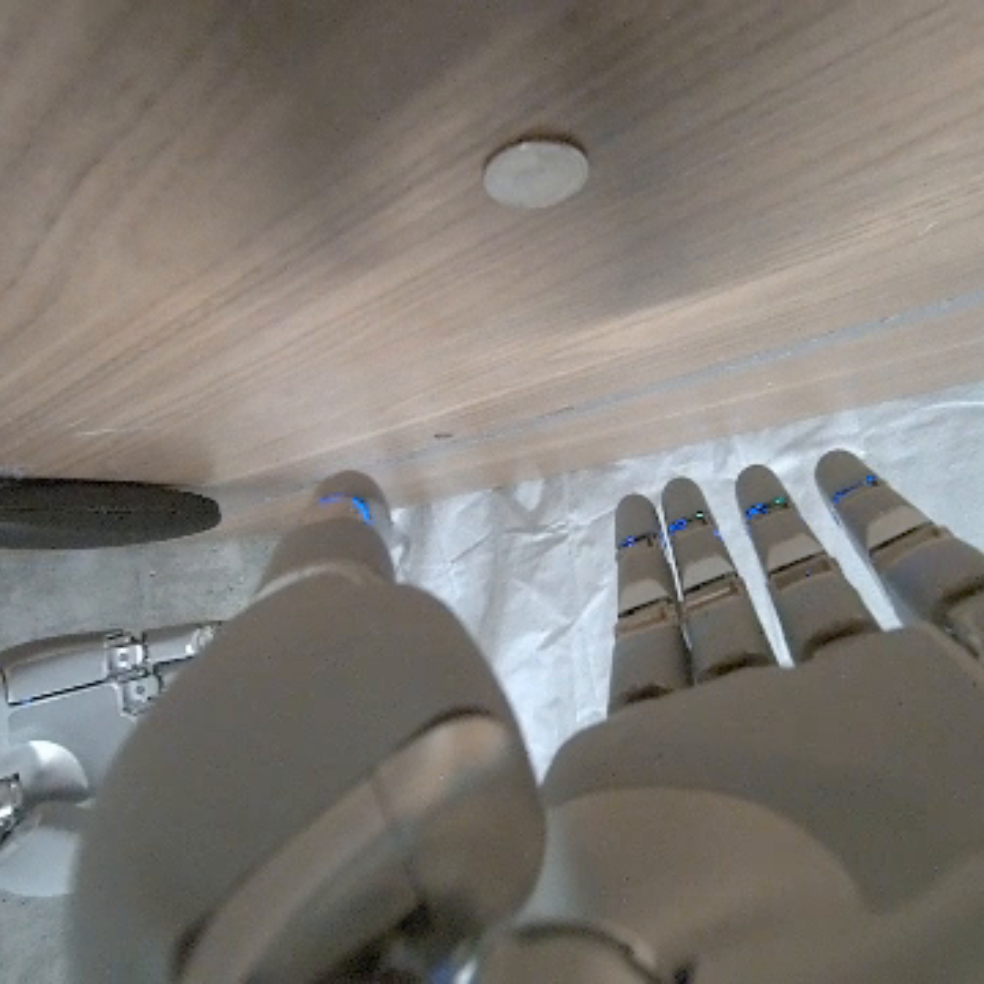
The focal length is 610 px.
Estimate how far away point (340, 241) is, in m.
0.157
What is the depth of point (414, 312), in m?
0.207
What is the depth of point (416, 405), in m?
0.323
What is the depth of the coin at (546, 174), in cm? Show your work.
Actual size ≈ 2.4 cm
Endpoints: (485, 174), (586, 174)
Size in the image = 586 - 485 = 101 px
Distance = focal length × actual size / size in the image = 610 × 2.4 / 101 = 14.5 cm
